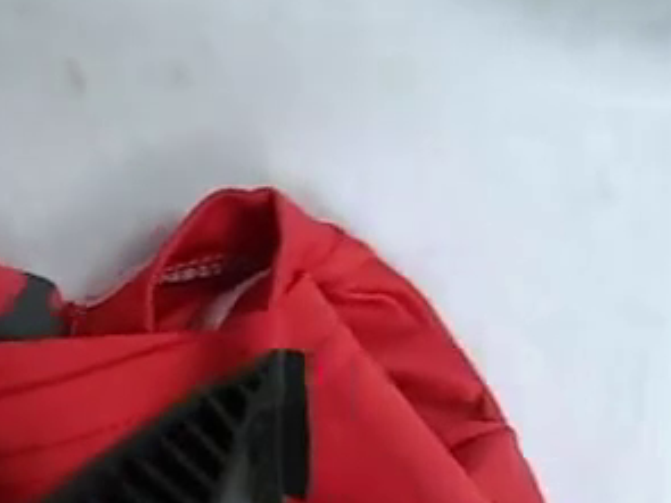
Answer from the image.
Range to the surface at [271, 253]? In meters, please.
The depth is 0.191 m.
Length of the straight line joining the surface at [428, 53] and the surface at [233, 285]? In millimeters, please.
It comes to 58 mm.
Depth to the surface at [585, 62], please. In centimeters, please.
That's 19.7 cm.
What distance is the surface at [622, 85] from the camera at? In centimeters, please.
That's 19.7 cm.
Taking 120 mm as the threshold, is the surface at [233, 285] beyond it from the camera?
yes
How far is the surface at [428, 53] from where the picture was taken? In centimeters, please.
Close to 19.6 cm.
